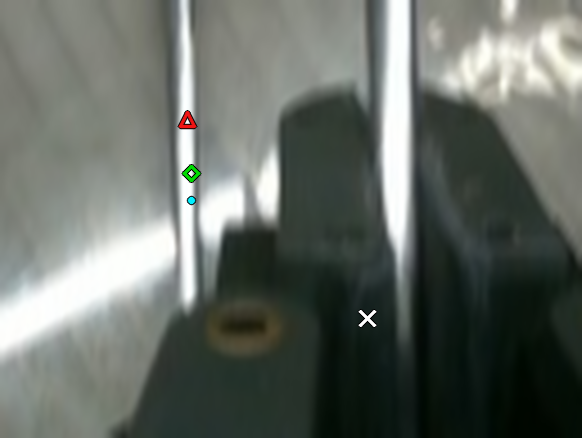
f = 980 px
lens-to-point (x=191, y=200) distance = 18 centimeters
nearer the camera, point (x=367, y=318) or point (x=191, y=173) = point (x=367, y=318)
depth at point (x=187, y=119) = 19 centimeters
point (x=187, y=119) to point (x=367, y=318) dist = 11 centimeters
